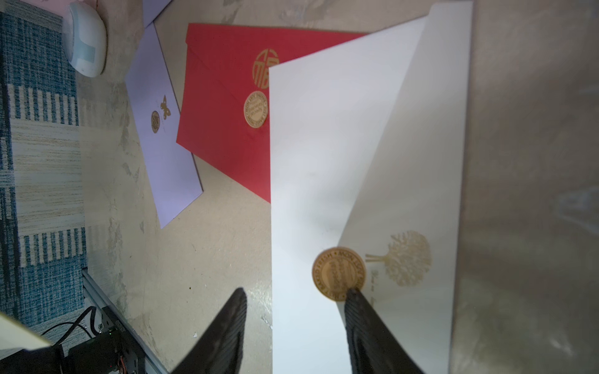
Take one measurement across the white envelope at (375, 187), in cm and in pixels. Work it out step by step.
Real span ≈ 11.1 cm
Edges: (270, 187), (461, 187)
Apparent span = 461 - 270 = 191 px
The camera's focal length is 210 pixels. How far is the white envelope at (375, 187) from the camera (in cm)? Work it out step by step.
Depth = focal length × real span / apparent span = 210 × 11.1 / 191 = 12.2 cm
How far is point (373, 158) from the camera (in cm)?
11.4
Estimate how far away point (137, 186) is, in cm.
31.3
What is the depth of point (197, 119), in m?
0.209
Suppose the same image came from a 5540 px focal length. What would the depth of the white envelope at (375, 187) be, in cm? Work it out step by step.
Depth = focal length × real span / apparent span = 5540 × 11.1 / 191 = 322.0 cm
